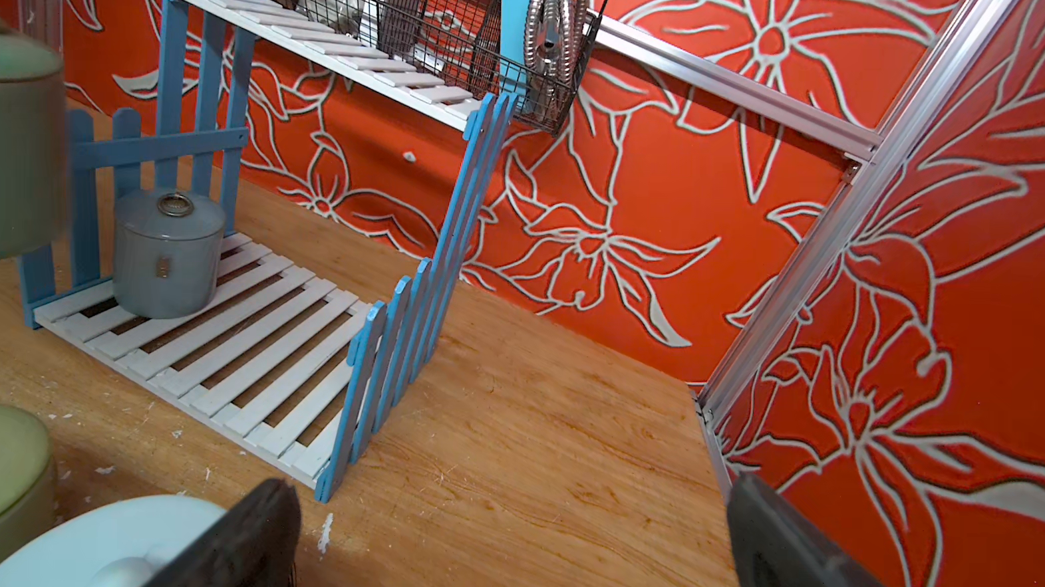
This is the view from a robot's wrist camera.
Prompt: wondering how long the grey-blue canister at pixel (167, 254) is
Give it in inches. Roughly is fine.
Response: 4

Prompt: What depth does the camera see the grey-blue canister at pixel (167, 254) at (inches)? Roughly is fine.
Response: 15

